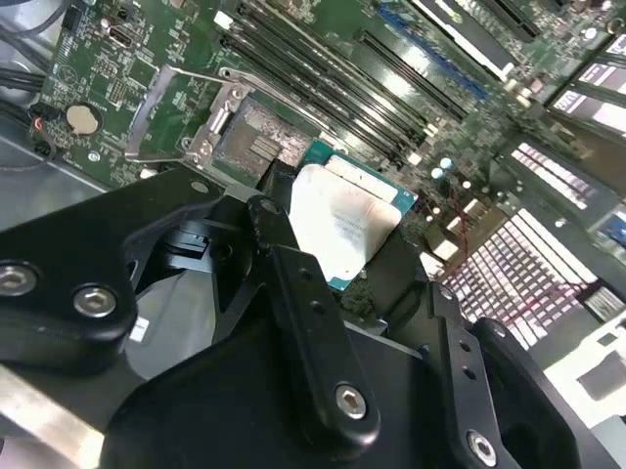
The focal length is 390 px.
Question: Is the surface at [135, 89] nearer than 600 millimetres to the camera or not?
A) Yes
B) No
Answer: A

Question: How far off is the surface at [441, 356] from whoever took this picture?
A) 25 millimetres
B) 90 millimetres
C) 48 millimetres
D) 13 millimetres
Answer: B

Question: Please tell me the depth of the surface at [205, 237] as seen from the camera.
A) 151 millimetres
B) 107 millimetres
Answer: B

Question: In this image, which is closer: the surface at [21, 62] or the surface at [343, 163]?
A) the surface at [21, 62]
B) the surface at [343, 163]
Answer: B

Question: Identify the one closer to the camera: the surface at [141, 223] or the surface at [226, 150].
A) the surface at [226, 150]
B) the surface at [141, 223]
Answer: B

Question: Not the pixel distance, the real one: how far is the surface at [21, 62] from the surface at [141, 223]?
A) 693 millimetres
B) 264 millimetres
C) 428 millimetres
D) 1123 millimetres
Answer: B

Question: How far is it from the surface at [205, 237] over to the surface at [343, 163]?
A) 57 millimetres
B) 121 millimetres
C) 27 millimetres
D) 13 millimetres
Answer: A

